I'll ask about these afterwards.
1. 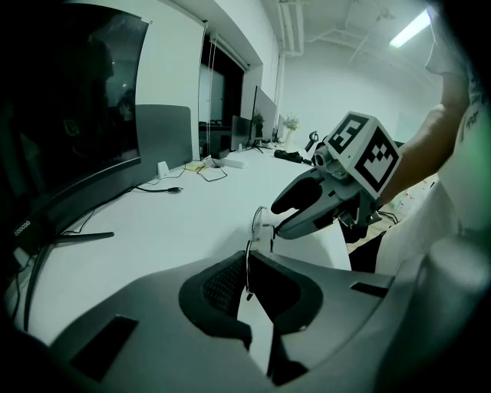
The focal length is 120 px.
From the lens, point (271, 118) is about 104 cm away.
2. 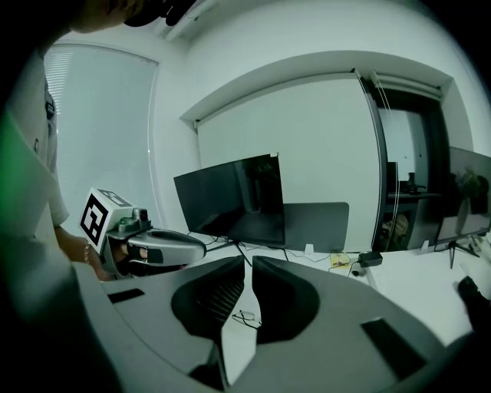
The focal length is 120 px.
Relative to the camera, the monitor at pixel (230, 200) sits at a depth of 51 cm.
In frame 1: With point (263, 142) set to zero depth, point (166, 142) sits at -100 cm.
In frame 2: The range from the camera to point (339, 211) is 40 cm.
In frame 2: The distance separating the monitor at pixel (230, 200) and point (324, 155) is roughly 57 cm.
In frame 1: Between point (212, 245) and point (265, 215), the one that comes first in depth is point (212, 245).
